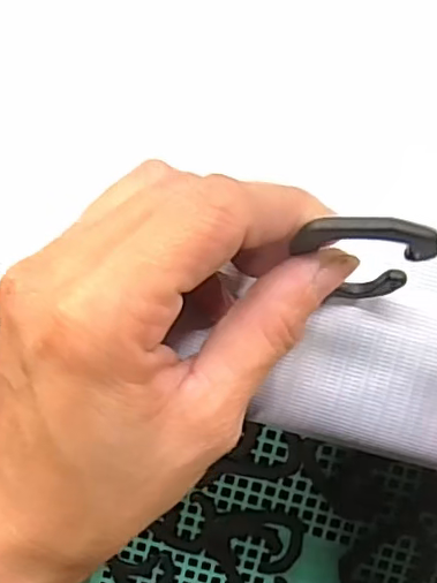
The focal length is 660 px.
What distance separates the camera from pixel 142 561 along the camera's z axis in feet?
1.202

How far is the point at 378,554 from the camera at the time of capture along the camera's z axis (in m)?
0.360

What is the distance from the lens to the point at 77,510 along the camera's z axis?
151 mm

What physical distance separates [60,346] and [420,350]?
11.6 cm

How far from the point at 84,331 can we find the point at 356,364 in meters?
0.099

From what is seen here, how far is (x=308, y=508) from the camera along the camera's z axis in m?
0.360

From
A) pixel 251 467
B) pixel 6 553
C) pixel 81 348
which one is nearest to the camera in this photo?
pixel 81 348

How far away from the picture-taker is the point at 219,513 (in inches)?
14.25

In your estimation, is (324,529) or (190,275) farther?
(324,529)

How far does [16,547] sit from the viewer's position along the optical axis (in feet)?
0.513

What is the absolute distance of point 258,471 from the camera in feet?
1.176

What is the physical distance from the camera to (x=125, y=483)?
0.150 metres

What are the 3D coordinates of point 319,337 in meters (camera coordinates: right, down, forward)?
(0.031, 0.014, 0.205)

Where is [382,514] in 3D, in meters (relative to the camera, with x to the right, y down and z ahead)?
(0.088, 0.121, 0.358)

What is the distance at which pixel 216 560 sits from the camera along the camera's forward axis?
36.4 cm

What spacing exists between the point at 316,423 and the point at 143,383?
0.256 ft

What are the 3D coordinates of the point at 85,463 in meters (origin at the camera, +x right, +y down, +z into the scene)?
(-0.030, 0.039, 0.145)

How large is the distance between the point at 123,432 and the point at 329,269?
0.066 meters

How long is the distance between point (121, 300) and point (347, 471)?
0.256 m

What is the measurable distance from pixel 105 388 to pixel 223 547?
25.6cm

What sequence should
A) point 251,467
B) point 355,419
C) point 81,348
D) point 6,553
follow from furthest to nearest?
1. point 251,467
2. point 355,419
3. point 6,553
4. point 81,348
